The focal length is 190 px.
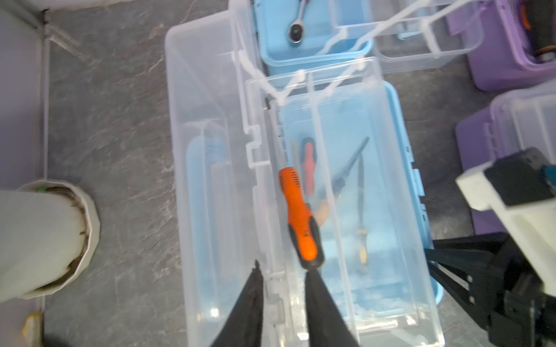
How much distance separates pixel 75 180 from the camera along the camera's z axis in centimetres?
33.0

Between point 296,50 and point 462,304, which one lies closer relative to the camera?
point 462,304

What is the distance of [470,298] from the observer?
0.170m

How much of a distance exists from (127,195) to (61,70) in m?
0.262

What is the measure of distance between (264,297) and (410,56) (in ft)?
1.340

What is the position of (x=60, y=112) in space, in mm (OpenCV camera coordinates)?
(-389, -98, 346)

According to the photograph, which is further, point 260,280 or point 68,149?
point 68,149

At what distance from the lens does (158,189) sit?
1.062ft

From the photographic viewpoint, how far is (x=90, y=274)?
30.9cm

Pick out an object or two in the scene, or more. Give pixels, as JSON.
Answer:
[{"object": "screwdriver", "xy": [298, 216]}]

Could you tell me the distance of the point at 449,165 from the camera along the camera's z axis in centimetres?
32.1

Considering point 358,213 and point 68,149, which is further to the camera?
point 68,149

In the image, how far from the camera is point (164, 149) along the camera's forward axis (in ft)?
1.090

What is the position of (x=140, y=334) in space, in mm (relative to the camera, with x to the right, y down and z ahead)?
(-211, 233, 295)

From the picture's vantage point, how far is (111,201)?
1.060 ft

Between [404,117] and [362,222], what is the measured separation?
0.631ft

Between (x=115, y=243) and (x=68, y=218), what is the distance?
0.242 ft

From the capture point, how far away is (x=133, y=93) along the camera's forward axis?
0.347m
